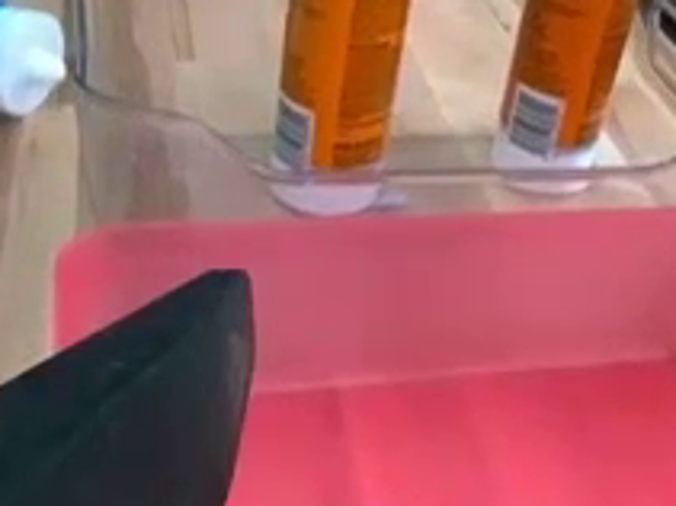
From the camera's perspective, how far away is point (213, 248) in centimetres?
33.2

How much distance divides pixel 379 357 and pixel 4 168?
7.29 inches

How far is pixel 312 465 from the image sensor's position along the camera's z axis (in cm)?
34.6

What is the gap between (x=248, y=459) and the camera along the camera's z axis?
0.346 meters

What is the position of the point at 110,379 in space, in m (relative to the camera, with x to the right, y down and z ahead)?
(-0.017, 0.009, 0.083)

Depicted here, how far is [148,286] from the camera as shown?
1.074ft

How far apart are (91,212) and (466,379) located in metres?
0.166

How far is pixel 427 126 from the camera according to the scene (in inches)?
20.59

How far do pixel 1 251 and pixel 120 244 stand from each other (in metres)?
0.111

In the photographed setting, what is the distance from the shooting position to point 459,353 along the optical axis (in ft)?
1.257

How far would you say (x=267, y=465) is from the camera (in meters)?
0.344

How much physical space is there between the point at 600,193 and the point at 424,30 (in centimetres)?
17.9

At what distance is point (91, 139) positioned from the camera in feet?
1.526

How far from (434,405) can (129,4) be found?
321 millimetres

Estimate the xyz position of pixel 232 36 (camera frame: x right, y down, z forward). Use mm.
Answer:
(-56, -118, 570)

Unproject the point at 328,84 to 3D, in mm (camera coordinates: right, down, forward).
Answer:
(-3, -66, 412)

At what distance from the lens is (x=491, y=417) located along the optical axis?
1.212 feet
